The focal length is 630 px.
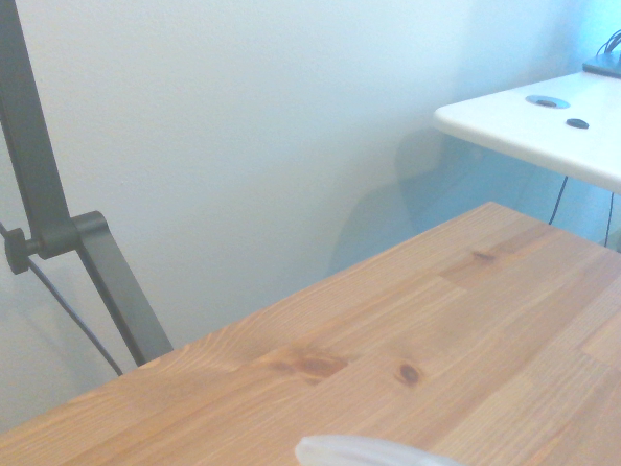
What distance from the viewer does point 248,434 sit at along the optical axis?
0.38 meters

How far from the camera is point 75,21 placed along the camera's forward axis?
0.67 metres

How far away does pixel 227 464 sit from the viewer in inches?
14.09

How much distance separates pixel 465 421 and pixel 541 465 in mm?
50

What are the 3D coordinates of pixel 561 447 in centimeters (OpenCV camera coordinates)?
(15.6, 13.4, 39.6)

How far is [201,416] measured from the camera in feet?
1.28

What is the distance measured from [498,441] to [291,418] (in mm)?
129

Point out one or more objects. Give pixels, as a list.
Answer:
- white side table (558, 131)

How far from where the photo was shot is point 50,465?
1.151 ft

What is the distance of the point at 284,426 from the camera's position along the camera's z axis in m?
0.39

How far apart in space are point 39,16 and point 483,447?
1.883ft

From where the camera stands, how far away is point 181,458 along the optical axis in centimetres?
36.0

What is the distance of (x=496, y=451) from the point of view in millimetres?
387

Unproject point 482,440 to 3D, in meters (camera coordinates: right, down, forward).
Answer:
(0.106, 0.129, 0.394)
